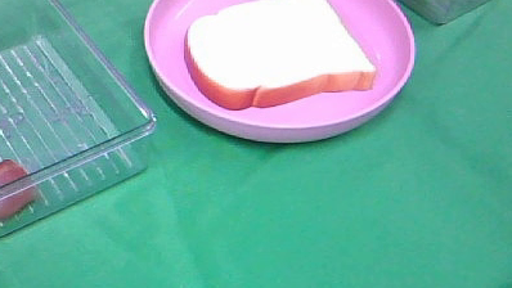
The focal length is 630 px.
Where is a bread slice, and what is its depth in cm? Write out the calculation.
Location: (283, 49)
Endpoints: (188, 66), (351, 37)
Apparent span = sqrt((351 - 188)^2 + (66 - 37)^2) = 166 px
Actual span ≈ 13.2 cm
Distance from the camera = focal length * actual span / apparent span = 630 * 13.2 / 166 = 50.1 cm
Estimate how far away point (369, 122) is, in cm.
48.4
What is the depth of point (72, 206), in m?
0.434
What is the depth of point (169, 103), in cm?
49.2
